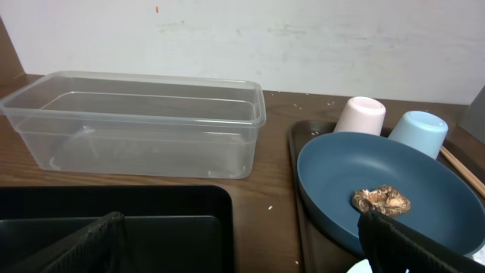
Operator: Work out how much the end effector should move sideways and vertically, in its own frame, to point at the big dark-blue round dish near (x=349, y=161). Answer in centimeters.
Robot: The gripper should go 15.5 cm to the right and 12.0 cm down.
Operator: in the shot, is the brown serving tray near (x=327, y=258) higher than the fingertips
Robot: No.
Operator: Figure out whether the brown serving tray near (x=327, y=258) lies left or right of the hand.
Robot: Should be right.
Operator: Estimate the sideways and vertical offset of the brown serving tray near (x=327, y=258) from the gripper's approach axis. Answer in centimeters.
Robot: To center the brown serving tray near (x=327, y=258) on the tool axis, the gripper moves 8.6 cm to the right and 15.1 cm down.
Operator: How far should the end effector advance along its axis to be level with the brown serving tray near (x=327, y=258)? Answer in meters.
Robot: 0.101 m.
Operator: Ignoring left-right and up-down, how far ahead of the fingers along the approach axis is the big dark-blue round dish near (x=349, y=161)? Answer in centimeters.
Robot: Approx. 23.9 cm.
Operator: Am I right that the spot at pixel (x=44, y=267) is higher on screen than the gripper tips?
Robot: No.
